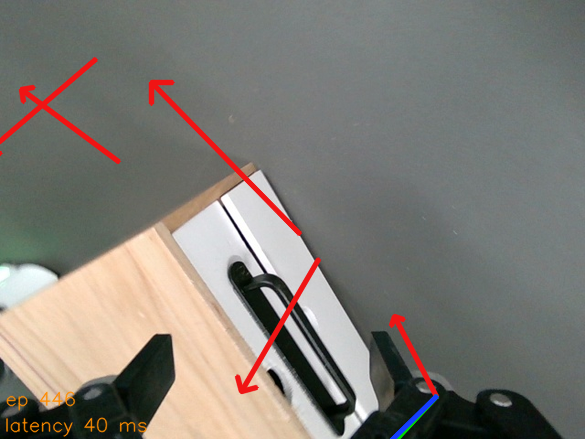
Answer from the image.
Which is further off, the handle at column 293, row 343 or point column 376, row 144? point column 376, row 144
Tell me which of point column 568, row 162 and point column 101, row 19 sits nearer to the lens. point column 568, row 162
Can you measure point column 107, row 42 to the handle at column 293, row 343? approximately 40.9 cm
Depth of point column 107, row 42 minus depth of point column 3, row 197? approximately -13.2 cm
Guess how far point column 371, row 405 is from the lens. approximately 42.0 cm
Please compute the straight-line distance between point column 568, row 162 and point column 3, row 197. approximately 76.5 cm
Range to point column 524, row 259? approximately 40.5 cm
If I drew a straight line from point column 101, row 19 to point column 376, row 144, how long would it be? approximately 35.4 cm
